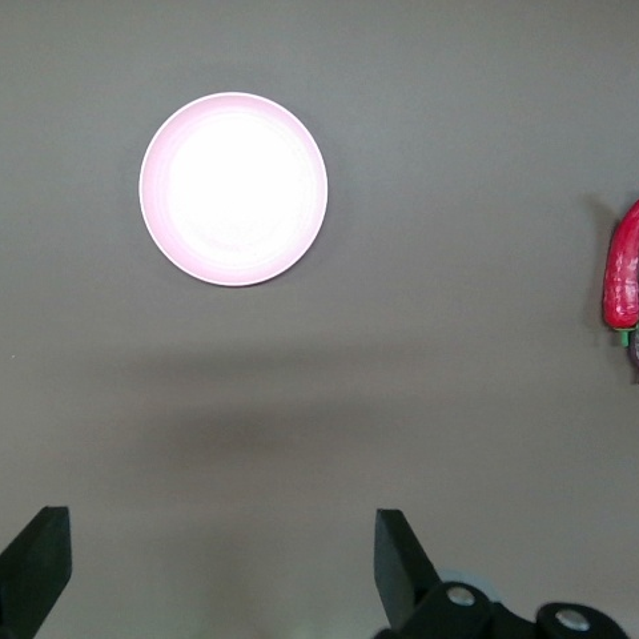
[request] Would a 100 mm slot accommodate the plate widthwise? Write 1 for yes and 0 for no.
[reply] 0
